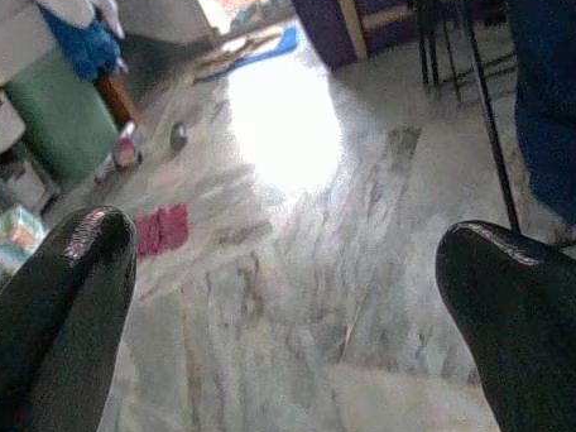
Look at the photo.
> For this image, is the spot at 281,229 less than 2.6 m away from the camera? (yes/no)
Yes.
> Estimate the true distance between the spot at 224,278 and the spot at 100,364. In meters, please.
1.30
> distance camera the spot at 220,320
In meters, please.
1.25
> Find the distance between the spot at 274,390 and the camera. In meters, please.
1.05
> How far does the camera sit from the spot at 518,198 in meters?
1.23
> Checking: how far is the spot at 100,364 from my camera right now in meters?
0.08
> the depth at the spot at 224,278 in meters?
1.37
